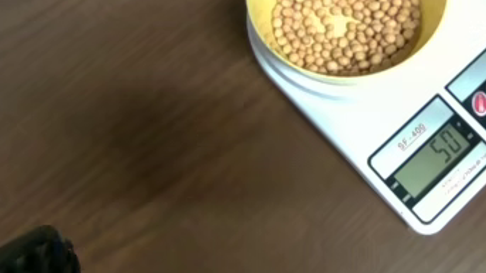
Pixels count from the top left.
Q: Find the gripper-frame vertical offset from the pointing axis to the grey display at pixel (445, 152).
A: Down: 0.091 metres.
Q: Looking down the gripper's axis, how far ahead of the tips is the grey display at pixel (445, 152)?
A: Approx. 0.180 metres.
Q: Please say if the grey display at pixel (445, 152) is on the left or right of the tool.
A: Right.
